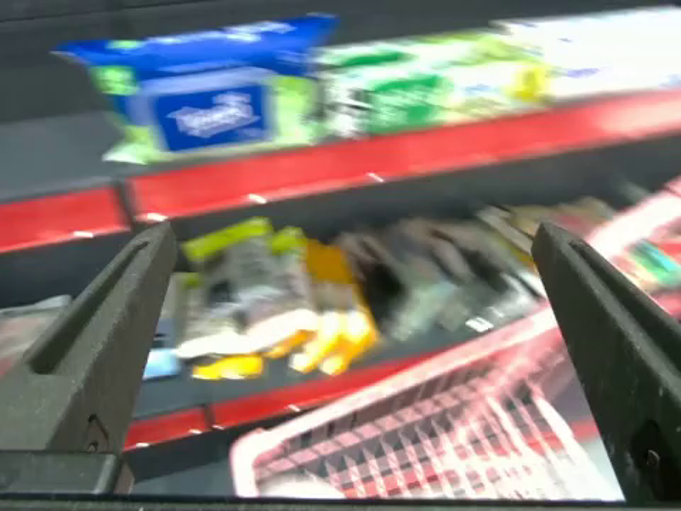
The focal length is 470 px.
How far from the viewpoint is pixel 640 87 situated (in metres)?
0.495

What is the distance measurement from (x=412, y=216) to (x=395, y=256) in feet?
0.379

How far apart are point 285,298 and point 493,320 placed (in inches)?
12.76

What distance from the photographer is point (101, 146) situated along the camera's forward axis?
439mm

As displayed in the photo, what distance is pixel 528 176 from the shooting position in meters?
0.910

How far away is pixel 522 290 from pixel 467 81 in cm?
43.7

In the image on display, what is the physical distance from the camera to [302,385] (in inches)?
28.04

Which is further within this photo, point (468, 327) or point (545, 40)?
point (468, 327)

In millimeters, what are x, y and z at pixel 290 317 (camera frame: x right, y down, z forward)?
(-79, 94, 709)

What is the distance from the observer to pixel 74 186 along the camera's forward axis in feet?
1.302

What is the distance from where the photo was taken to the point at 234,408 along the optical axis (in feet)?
2.296

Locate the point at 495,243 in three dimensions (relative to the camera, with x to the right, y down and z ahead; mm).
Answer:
(275, -22, 852)

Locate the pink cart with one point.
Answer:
(460, 425)

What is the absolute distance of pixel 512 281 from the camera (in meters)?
0.781

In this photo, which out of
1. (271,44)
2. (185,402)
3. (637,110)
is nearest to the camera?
(271,44)

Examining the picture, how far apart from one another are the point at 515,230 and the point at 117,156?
0.697 metres

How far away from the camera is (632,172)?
0.986 m

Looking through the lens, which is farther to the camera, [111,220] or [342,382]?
[342,382]
